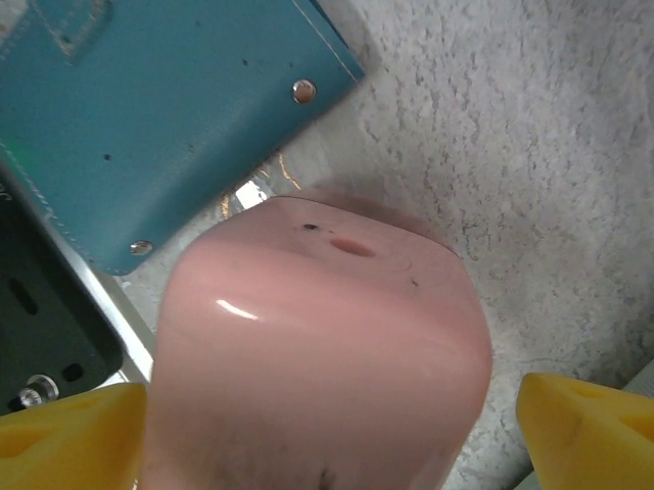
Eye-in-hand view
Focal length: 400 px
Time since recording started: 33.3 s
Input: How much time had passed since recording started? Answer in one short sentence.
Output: 33.3 seconds had passed since recording started.
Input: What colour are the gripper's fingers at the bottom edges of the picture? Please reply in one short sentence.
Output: The gripper's fingers are yellow.
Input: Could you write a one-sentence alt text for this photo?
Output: A glossy, rounded object sits between two gripper fingers on a mottled grey surface, beside a stitched item with metal studs.
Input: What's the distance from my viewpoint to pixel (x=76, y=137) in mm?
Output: Pixel (x=76, y=137) sits about 120mm away.
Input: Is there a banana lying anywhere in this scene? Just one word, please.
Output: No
